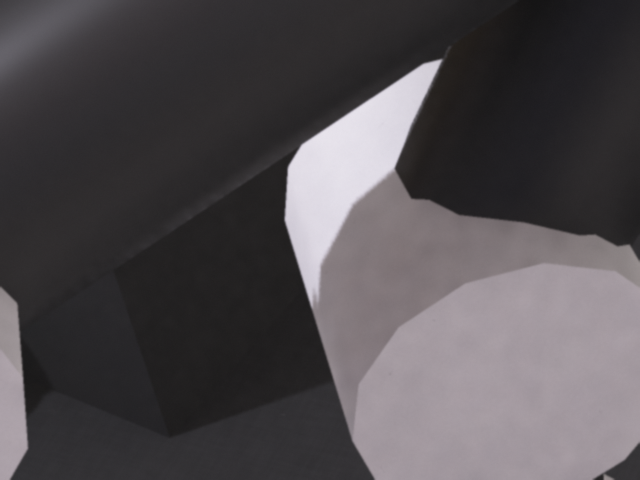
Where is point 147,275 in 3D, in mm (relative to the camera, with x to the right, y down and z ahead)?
(-76, 16, 686)

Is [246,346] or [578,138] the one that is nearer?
[578,138]

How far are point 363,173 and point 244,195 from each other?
256 mm

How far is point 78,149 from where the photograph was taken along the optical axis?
35.3cm

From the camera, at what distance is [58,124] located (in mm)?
352

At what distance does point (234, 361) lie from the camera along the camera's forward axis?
0.762m

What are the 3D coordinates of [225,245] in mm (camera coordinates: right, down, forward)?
(-44, 3, 730)

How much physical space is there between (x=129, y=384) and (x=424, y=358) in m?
0.308

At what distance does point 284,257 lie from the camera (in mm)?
775

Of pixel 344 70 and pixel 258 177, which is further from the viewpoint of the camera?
pixel 258 177

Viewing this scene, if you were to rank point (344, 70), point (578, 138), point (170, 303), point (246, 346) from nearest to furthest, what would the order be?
point (344, 70), point (578, 138), point (170, 303), point (246, 346)

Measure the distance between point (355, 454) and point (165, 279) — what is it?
0.117m

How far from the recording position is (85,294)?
2.269 feet

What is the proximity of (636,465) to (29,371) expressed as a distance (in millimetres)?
301

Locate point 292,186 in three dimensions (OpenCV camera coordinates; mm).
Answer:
(-9, -18, 519)

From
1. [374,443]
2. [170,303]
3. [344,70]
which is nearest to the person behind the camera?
[344,70]

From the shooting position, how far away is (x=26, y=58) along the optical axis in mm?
352

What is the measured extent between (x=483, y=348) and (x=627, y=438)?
0.067 meters

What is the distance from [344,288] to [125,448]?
0.297 m

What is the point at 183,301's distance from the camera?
2.340 ft

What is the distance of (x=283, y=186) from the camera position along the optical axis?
758 mm

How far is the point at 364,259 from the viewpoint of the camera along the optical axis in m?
0.458

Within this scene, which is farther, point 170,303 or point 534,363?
point 170,303
